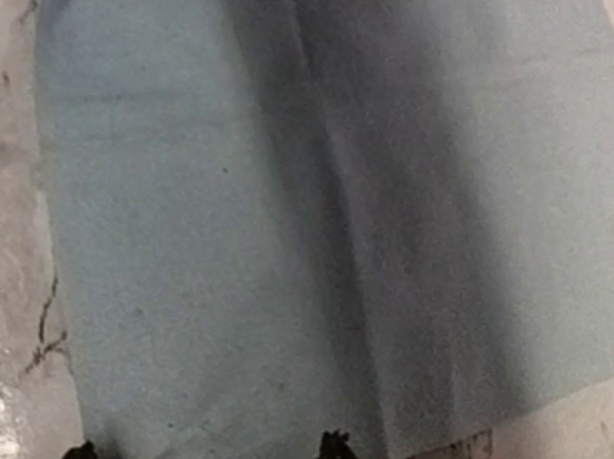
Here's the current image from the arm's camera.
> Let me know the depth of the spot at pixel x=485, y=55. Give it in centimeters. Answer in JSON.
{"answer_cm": 12.7}
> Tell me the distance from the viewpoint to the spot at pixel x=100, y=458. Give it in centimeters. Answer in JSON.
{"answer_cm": 9.7}
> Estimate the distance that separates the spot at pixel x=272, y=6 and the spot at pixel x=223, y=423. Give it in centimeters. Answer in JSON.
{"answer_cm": 8.1}
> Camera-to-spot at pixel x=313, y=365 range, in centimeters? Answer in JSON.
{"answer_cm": 10.8}
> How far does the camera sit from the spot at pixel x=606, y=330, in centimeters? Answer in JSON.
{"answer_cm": 12.6}
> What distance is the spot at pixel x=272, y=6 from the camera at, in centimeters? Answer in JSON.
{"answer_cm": 11.6}
